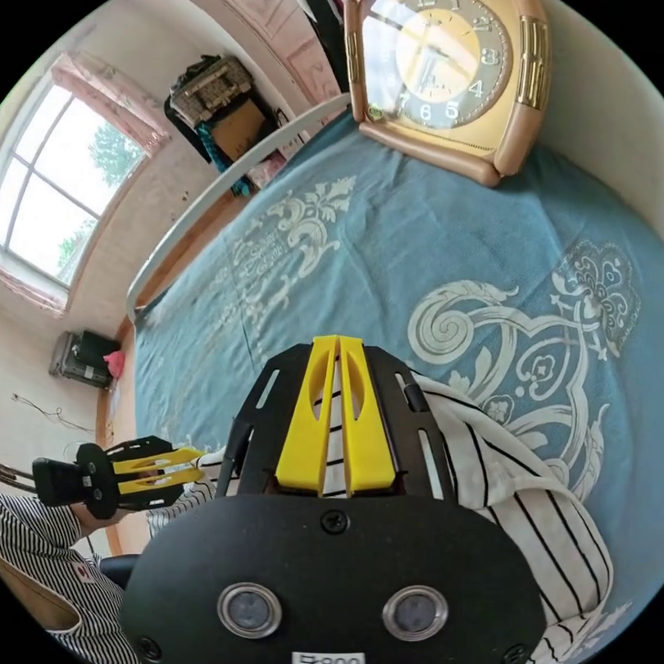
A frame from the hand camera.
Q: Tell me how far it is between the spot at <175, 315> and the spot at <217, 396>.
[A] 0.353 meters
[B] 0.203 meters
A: A
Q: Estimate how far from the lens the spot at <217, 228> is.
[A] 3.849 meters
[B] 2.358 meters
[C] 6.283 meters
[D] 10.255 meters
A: B
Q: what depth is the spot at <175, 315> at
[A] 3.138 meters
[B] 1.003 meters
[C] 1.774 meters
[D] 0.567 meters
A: D
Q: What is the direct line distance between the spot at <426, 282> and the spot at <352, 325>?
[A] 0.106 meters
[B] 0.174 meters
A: A
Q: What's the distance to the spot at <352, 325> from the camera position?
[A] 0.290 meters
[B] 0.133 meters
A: A
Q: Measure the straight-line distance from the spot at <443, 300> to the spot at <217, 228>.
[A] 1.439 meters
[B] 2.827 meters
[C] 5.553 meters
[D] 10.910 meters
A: B
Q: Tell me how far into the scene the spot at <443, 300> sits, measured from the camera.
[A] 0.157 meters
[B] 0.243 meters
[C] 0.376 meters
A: B
